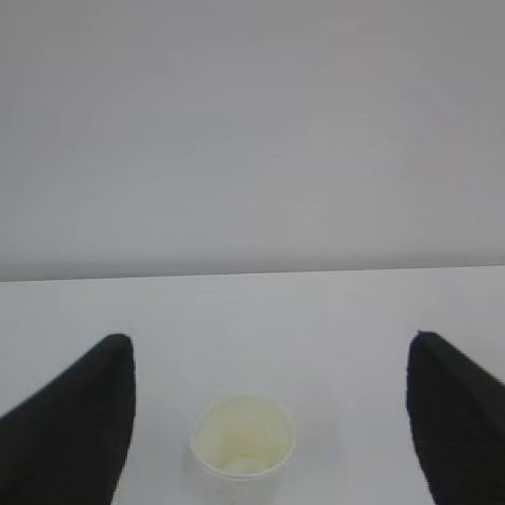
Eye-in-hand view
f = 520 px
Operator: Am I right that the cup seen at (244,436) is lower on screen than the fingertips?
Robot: Yes.
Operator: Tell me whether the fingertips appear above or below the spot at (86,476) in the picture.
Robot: The fingertips appear above the spot at (86,476) in the picture.
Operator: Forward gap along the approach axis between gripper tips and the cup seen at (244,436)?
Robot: 23.6 centimetres from the fingertips.
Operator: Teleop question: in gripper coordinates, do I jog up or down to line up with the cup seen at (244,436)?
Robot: It's down.
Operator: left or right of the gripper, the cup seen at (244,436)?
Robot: Left, that's it.
